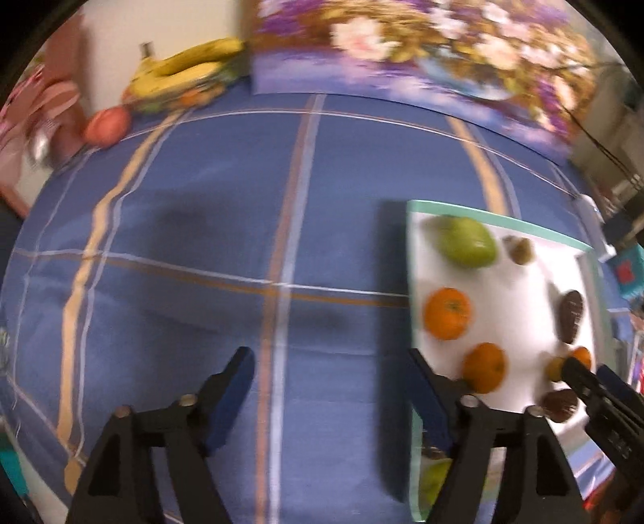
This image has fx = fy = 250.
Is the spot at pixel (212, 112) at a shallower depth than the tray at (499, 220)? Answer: No
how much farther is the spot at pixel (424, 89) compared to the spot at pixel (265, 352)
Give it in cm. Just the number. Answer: 9.5
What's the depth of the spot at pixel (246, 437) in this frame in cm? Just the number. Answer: 13.7
